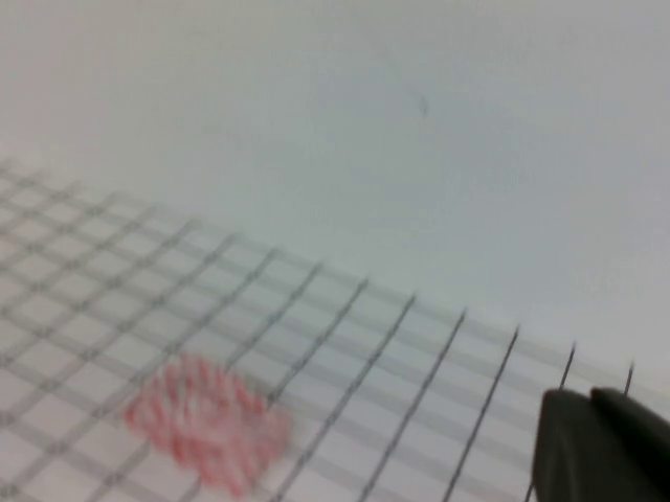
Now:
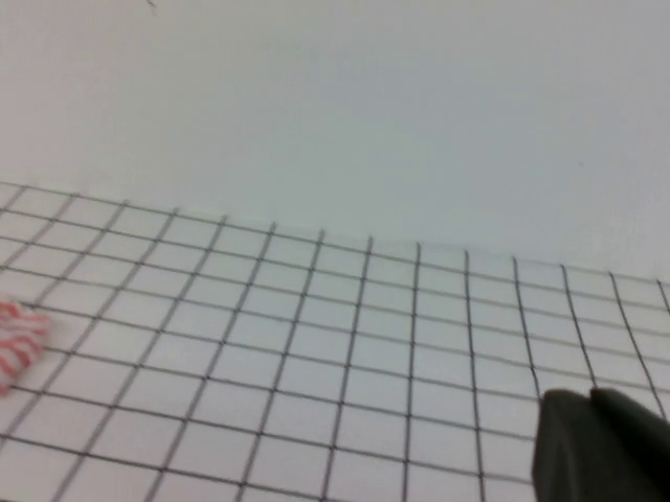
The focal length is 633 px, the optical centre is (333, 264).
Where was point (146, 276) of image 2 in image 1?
[377, 376]
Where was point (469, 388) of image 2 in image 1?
out of view
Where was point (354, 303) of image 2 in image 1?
hidden
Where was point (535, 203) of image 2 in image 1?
out of view
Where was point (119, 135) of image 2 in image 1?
[367, 219]
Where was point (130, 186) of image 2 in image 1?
[368, 266]
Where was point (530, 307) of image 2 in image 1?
out of view
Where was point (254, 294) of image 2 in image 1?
[489, 417]
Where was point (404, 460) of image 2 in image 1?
out of view
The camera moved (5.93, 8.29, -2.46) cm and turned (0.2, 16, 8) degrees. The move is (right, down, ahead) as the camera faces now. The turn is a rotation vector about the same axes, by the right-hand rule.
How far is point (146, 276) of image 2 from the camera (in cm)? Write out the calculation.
Match in image 1: (377, 376)
Lens distortion: small
Without the rotation = (377, 376) rotated by (-0.2, -16, -8) degrees = (215, 385)
Shift in y = 385 - 276 = 109 px
Pixels from centre = 385 - 264 = 121 px
Depth = (focal length * move down - pixels from centre * move ahead) / shift = (633 * 8.29 - 121 * (-2.46)) / 109 = (5247.57 - (-297.66)) / 109 = 5545.23 / 109 = 50.9 cm
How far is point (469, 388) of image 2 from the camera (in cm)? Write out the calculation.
Match in image 1: out of view, so can't triangulate
Depth ~ 45.7 cm
